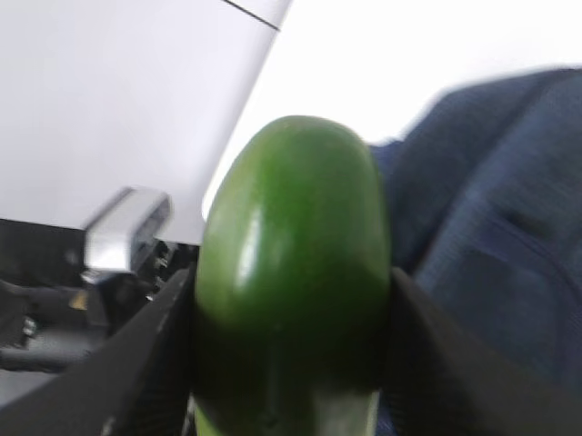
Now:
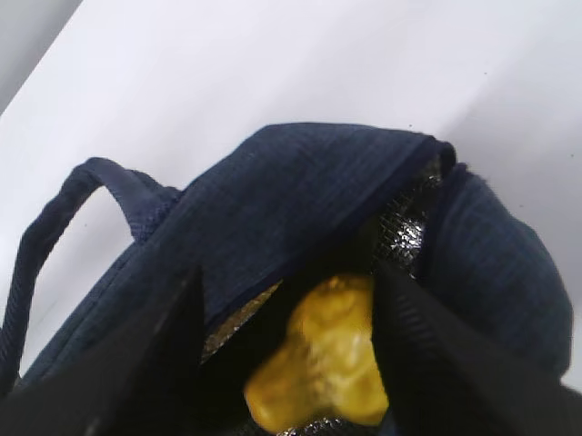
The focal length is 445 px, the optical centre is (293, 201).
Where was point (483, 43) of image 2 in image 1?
out of view
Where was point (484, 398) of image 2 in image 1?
on the gripper
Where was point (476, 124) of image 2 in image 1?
out of view
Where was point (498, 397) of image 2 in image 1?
on the gripper
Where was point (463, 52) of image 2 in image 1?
out of view
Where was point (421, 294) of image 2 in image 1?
on the gripper
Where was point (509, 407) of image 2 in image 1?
on the gripper
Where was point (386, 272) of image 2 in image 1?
on the gripper
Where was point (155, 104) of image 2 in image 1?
[334, 111]
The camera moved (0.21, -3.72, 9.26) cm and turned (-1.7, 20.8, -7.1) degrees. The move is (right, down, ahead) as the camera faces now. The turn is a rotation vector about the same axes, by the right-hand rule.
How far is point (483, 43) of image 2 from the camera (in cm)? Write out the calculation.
Same point in image 1: out of view, so can't triangulate
Depth ≈ 29.9 cm
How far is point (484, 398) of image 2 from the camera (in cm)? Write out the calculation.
Same point in image 1: it moves with the camera, so can't triangulate
Depth ≈ 6.4 cm
